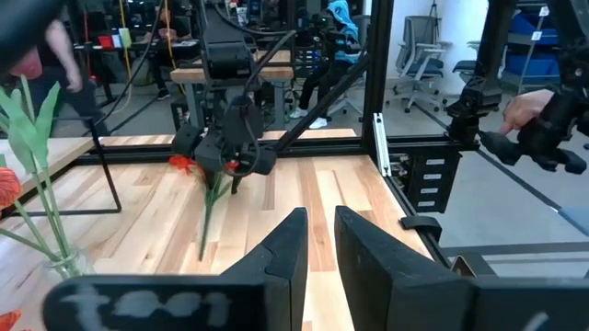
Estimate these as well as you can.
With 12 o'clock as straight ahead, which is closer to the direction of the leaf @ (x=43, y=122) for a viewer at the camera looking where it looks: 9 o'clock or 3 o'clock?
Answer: 9 o'clock.
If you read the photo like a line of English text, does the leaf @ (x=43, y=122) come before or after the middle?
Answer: Before.
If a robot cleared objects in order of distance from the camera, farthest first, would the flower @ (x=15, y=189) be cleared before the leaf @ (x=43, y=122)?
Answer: No.
